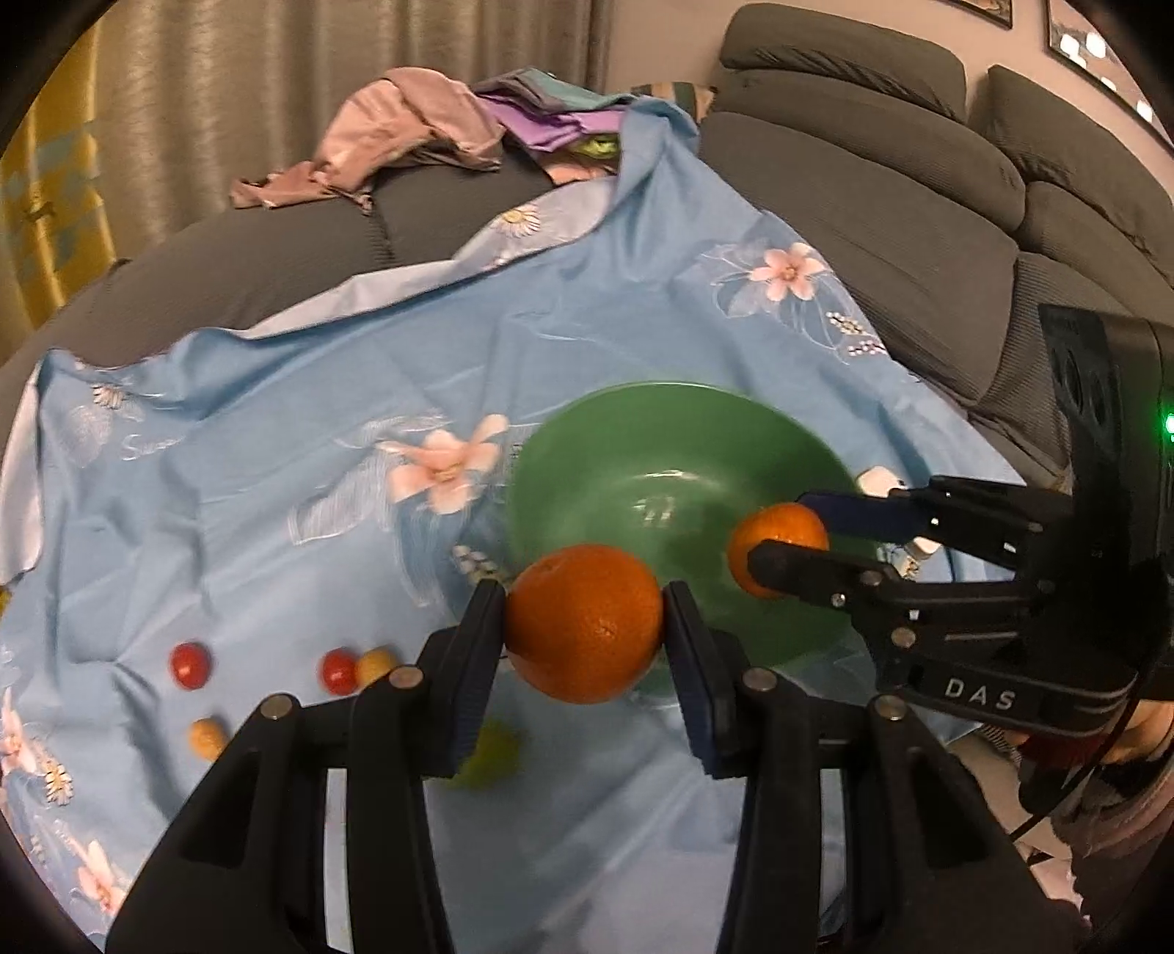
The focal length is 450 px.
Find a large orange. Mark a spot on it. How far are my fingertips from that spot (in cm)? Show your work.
Where the fingertips would meet: pixel (588, 596), depth: about 13.1 cm
Large orange: pixel (585, 610), depth: about 9.8 cm
Forward = object depth - fingertip depth = 9.8 - 13.1 = -3.3 cm
Right of the fingertips: about -0.1 cm
Down from the fingertips: about -0.5 cm
Distance = sqrt(forward^2 + right^2 + down^2) = sqrt((-3.3)^2 + (-0.1)^2 + (-0.5)^2) = 3.3 cm
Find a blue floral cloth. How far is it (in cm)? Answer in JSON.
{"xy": [275, 498], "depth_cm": 29.6}
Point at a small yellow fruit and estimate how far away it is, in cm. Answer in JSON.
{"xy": [368, 660], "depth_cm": 21.0}
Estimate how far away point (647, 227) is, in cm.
60.7
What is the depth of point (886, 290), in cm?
53.8
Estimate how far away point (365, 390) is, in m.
0.399
